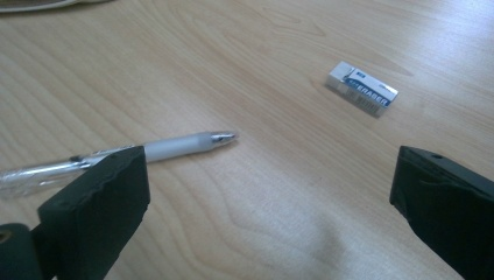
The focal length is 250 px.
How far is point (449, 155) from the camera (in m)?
0.152
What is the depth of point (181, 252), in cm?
12.8
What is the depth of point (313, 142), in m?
0.158
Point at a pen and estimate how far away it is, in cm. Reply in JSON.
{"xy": [22, 181], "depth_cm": 14.0}
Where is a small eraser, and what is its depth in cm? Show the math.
Location: (362, 90)
Edge pixels: (332, 71), (388, 105)
Span in pixels = sqrt((388 - 332)^2 + (105 - 71)^2) = 66 px
Actual span ≈ 4.3 cm
Depth = focal length * actual span / span in pixels = 250 * 4.3 / 66 = 16.3 cm
